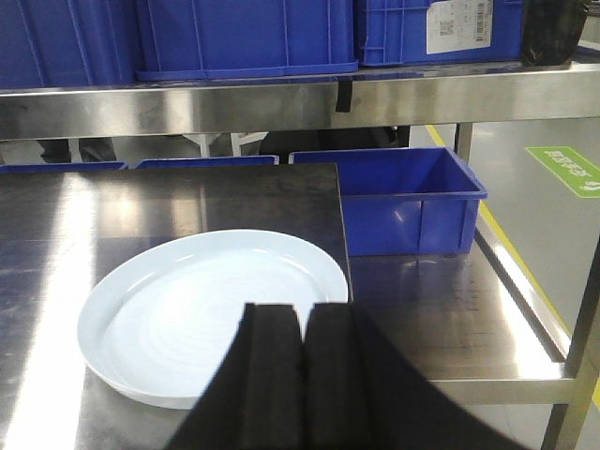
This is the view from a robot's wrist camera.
Query: point column 257, row 38 further than 100 cm from cam
Reply YES or NO.
Result: NO
Query: How far is point column 463, row 85 from me, looking through this camera (cm)? Roughly is fine.
Result: About 52 cm
Query: Does point column 183, row 370 fall at a range of less than 20 cm from the camera? Reply YES or NO.
Result: NO
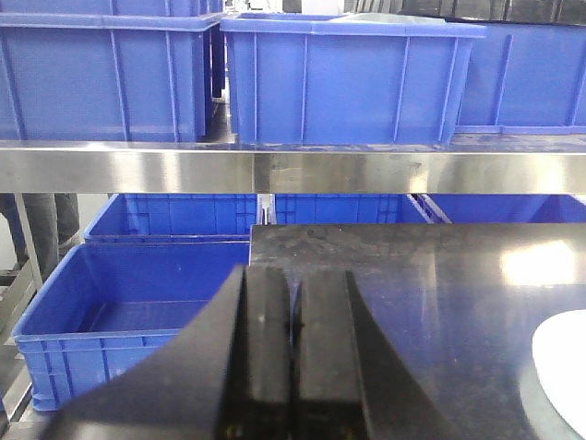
Query: point column 233, row 199 further than 330 cm from cam
Reply YES or NO.
Result: NO
Query: How far is point column 91, row 131 from me, looking through this camera (cm)? Roughly is fine.
Result: About 61 cm
Query: Does point column 546, row 344 fall at a range of less than 70 cm from the camera? Reply YES or NO.
Result: YES
